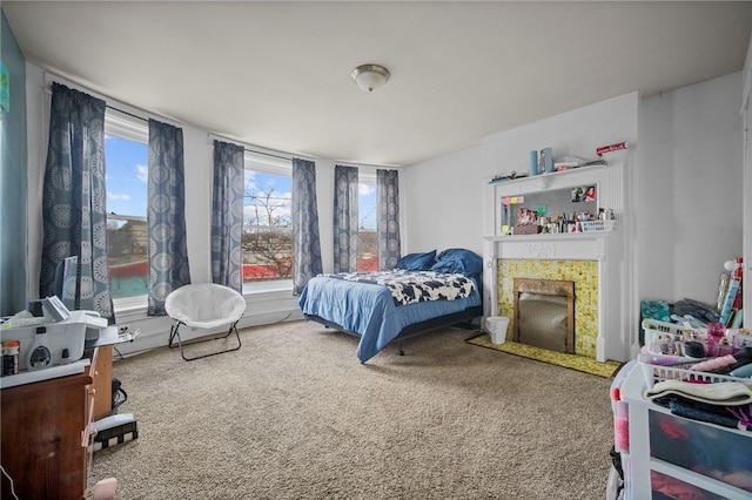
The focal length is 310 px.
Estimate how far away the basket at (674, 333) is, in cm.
133.2
